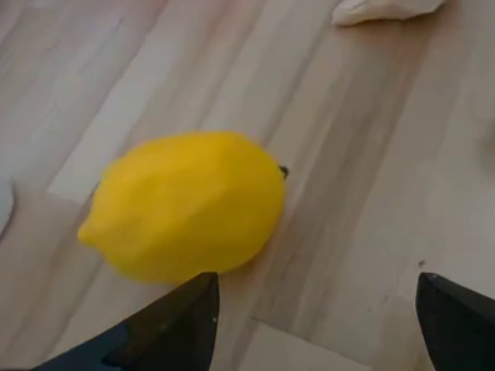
* **up/down move to align with the yellow lemon at pixel (182, 219) (tool frame):** Up 15mm
* **forward distance from fingertips along the tool axis to the yellow lemon at pixel (182, 219):** 20mm
* **the yellow lemon at pixel (182, 219) lateral offset from the gripper axis:** Left 43mm
